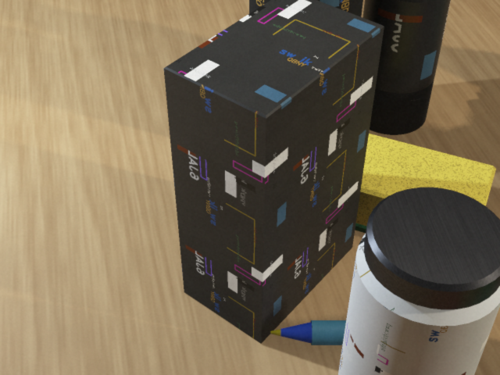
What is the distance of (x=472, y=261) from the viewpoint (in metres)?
0.288

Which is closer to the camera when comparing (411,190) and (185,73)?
(411,190)

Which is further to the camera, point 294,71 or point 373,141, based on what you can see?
point 373,141

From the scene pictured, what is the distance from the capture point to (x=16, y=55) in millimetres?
661

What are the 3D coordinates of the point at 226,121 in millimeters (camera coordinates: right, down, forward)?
(-11, -30, 342)

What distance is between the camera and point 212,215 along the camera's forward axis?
39.4cm

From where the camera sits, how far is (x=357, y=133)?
1.355 ft

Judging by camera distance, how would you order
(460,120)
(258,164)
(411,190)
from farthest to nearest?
(460,120) > (258,164) > (411,190)

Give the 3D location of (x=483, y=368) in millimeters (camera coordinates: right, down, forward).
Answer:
(134, 104, 426)

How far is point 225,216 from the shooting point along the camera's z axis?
387 mm

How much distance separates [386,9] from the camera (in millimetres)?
513

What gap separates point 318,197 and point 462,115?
0.242 metres

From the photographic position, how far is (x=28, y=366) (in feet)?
1.397

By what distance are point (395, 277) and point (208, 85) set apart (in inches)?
4.83

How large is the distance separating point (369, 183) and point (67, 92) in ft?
0.916

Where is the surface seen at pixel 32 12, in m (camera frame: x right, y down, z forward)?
(-0.210, -0.169, 0.716)

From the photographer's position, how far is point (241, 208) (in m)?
0.373

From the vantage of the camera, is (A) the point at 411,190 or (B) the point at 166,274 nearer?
(A) the point at 411,190

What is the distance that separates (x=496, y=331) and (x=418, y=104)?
19.3 cm

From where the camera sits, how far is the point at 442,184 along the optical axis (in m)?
0.482

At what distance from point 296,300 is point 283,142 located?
139 mm

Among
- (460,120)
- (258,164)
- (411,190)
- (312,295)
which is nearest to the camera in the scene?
(411,190)

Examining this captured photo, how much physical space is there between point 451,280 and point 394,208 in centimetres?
4.2
